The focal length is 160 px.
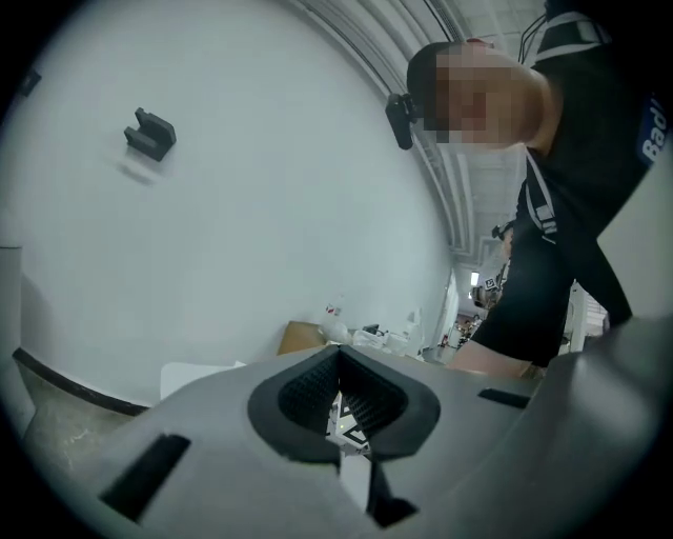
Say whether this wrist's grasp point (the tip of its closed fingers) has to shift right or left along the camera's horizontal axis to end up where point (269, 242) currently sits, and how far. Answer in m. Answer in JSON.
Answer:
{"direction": "left", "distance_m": 0.282}

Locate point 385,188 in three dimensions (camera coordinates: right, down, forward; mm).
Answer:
(374, -618, 1121)

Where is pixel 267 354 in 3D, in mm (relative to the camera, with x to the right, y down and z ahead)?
(-324, 399, 660)

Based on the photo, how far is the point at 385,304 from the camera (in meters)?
1.324

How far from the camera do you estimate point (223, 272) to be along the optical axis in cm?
51.2

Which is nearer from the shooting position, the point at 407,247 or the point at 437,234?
the point at 407,247

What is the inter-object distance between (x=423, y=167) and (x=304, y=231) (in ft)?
6.070

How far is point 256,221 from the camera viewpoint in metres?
0.569

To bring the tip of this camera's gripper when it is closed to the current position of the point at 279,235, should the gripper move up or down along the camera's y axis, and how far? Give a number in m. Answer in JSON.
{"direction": "up", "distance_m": 0.197}

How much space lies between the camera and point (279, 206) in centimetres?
62.1

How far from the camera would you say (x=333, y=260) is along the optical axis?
86.6 centimetres

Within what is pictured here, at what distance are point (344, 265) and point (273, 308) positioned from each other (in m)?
0.459

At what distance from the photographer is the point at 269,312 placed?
0.653 meters

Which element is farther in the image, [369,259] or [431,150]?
[431,150]

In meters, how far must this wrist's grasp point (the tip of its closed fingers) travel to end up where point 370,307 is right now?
1.119

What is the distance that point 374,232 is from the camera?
1.092 meters

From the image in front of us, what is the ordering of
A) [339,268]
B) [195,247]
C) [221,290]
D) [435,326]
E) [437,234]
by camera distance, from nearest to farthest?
1. [195,247]
2. [221,290]
3. [339,268]
4. [437,234]
5. [435,326]

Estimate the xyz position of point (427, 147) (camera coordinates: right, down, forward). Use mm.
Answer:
(991, -1327, 1349)

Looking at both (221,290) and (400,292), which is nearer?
(221,290)

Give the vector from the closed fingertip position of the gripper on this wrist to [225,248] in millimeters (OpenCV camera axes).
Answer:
(-412, -127, 398)

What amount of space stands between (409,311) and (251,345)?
169.4cm

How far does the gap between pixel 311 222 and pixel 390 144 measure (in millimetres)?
1085

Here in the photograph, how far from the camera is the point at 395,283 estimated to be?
140.7 cm

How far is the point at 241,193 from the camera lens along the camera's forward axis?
1.675ft

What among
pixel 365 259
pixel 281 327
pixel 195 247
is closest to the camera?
pixel 195 247

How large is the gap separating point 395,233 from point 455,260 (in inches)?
131.23

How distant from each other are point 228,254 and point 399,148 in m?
1.595
